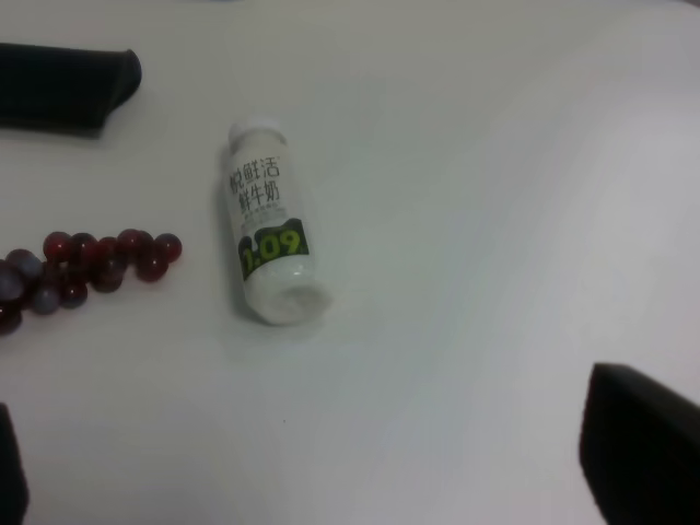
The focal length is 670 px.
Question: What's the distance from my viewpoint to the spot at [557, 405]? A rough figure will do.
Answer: About 385 millimeters.

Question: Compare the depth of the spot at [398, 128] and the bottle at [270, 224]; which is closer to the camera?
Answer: The bottle at [270, 224].

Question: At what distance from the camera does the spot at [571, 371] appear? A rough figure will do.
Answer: About 398 millimeters.

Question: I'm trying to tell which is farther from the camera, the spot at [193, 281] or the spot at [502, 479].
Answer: The spot at [193, 281].

